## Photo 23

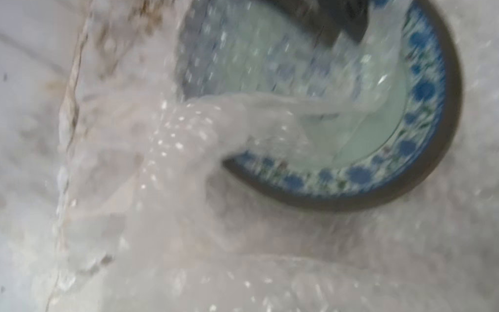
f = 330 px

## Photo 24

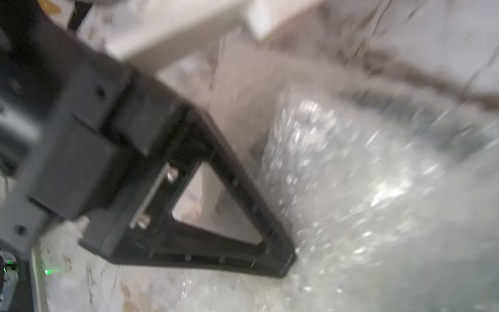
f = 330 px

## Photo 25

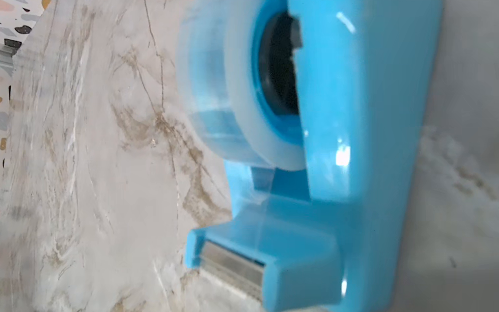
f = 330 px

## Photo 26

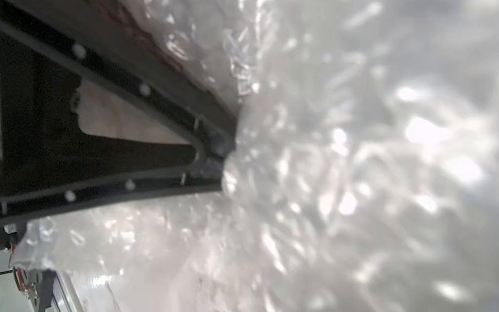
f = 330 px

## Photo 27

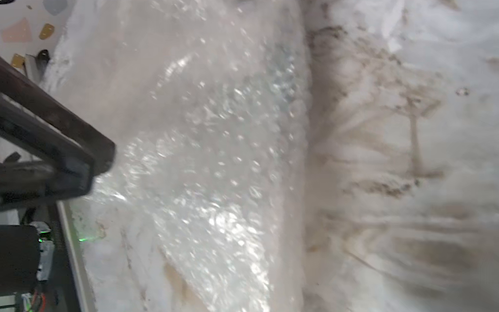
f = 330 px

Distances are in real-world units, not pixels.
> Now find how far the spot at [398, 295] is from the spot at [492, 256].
37 millimeters
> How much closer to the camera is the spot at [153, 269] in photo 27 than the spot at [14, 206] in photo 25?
304 millimeters
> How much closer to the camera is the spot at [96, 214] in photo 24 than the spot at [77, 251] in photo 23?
41 millimeters
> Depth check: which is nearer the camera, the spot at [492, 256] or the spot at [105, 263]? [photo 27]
the spot at [492, 256]
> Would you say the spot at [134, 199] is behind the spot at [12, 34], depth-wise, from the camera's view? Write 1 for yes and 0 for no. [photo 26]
1
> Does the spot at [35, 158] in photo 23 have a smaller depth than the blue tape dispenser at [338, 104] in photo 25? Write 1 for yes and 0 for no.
0
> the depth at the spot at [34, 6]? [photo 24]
118 millimeters
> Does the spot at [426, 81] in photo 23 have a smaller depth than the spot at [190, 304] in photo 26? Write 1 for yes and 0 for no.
0
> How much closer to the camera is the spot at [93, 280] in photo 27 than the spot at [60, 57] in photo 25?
113 millimeters
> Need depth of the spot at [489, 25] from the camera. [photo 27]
130 millimeters
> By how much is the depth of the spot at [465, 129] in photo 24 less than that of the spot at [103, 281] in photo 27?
141 millimeters
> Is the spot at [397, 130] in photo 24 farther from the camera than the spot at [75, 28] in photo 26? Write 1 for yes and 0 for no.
1
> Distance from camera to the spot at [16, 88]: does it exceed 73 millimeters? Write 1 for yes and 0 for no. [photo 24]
1
